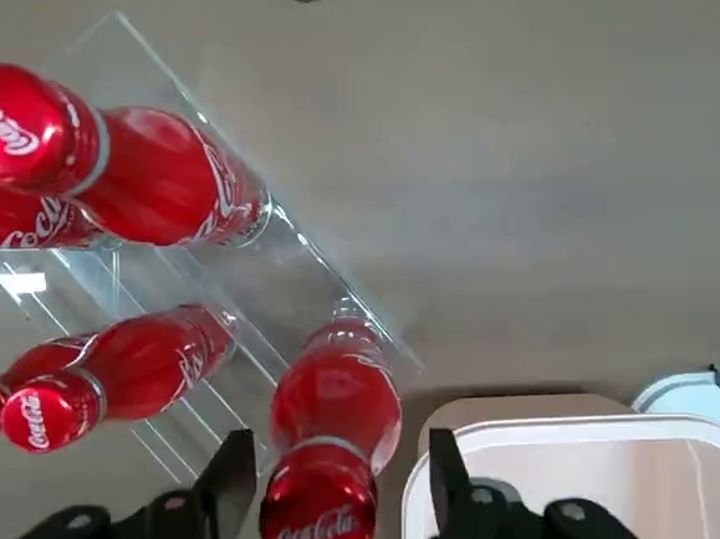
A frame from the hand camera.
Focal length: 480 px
distance from camera to the spot at [122, 183]: 14.9cm
can see the corner bottle: yes
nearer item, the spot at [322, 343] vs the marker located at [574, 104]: no marker in view
distance from camera to the spot at [231, 4]: 43.4cm
